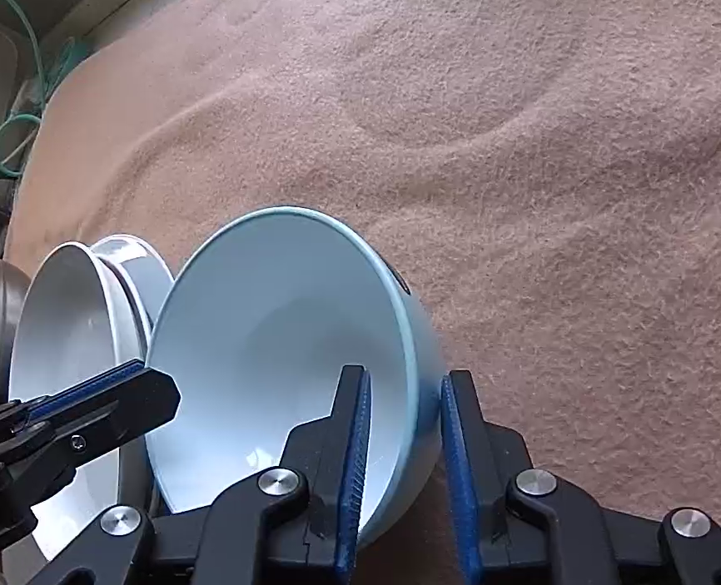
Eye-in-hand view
From point (301, 106), how far is point (63, 6) in cm? 61.1 cm
For this image, determine the depth of point (63, 6). Measure in cm. 56.4 cm
Do you think point (683, 276) or point (477, 260) is closer to the camera? Point (683, 276)
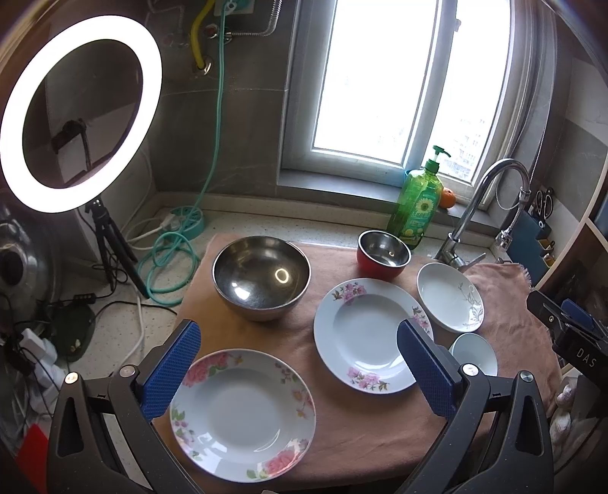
From point (425, 326), how far is point (412, 135) in cm? 53.6 cm
For this image, determine the depth of point (275, 321). Measure in cm. 34.4 cm
Do you think point (412, 282) or point (225, 314) is closer to the camera? Point (225, 314)
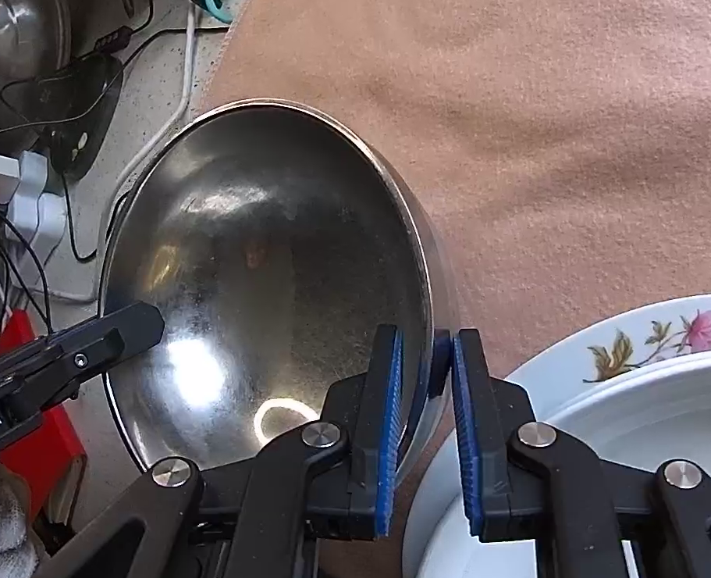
From point (112, 251), how far is point (471, 283) in cm? 14.3 cm
For this image, determine the depth of point (250, 2). Measure in cm. 23.7 cm
Do you think point (480, 14) or point (354, 512) is closer to the camera? Point (354, 512)
